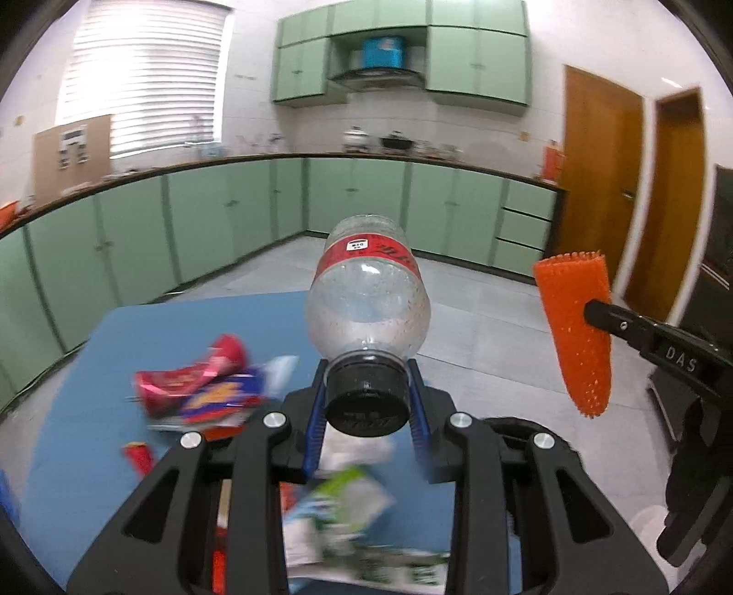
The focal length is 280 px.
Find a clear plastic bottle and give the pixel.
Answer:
[368,292]

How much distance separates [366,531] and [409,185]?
84.28 inches

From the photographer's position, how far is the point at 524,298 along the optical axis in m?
1.71

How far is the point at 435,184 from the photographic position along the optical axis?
6.289 feet

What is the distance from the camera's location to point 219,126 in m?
1.80

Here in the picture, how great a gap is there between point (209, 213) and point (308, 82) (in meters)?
1.60

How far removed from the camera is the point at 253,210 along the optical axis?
1.88m

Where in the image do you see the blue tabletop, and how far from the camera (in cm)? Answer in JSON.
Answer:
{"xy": [193, 329], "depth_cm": 38.7}

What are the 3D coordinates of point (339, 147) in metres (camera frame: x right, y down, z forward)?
(-0.310, -1.596, 2.611)

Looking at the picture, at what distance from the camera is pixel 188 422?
18.6cm

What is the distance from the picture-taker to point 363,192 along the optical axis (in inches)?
86.09

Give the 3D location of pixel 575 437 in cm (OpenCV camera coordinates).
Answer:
(77.2, 51.2, 74.7)

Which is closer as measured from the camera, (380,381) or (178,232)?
(380,381)

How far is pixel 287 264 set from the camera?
1947mm

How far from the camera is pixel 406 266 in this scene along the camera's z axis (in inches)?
4.71

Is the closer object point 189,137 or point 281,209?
point 189,137

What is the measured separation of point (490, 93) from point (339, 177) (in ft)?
4.68

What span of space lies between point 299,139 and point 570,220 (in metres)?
2.92

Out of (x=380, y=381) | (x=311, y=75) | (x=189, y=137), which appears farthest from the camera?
(x=311, y=75)
